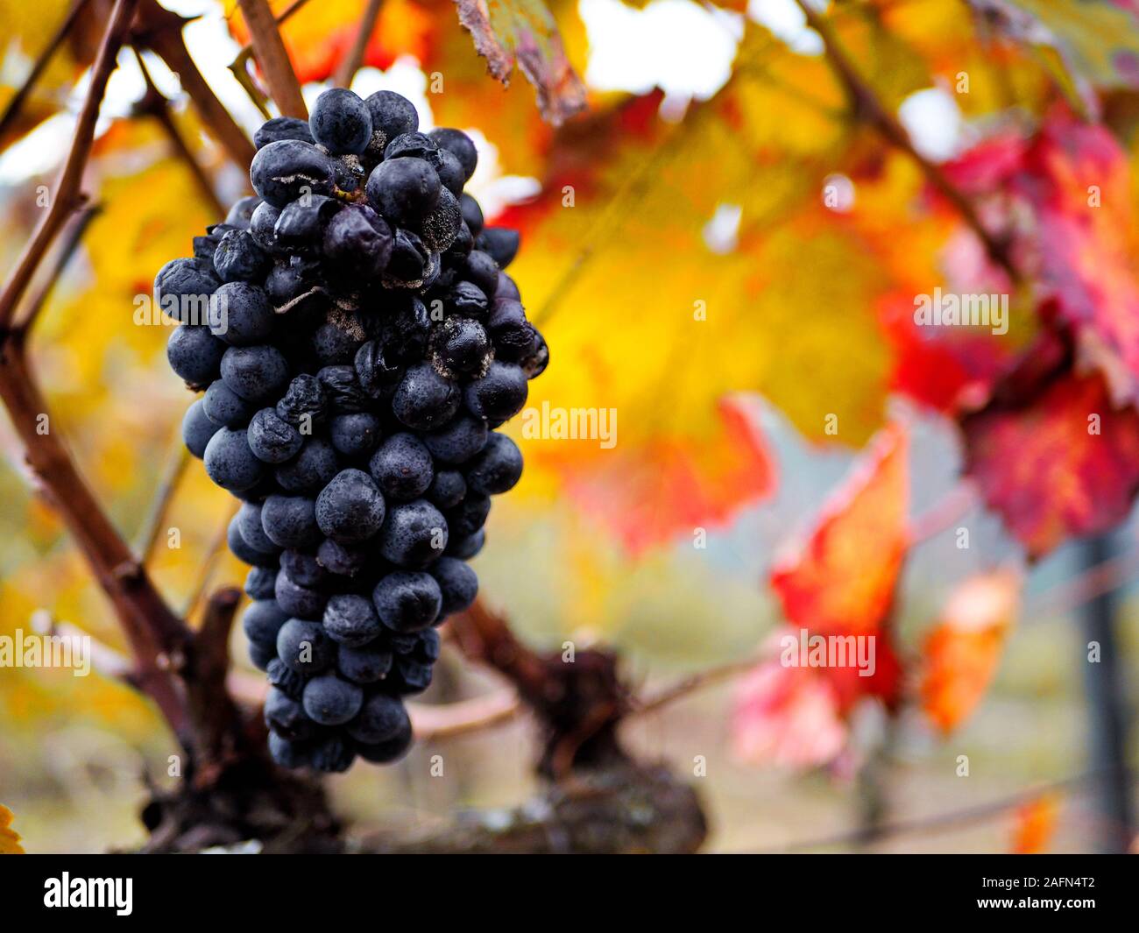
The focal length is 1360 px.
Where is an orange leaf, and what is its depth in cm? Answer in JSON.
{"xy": [667, 480], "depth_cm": 53.2}
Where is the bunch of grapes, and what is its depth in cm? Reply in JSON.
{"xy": [351, 408], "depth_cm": 28.8}
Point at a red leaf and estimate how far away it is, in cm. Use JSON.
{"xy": [853, 548], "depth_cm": 49.3}
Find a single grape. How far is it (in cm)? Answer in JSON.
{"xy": [408, 600], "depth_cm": 29.4}
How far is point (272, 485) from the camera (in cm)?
29.6
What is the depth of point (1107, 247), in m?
0.437
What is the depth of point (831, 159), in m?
0.468
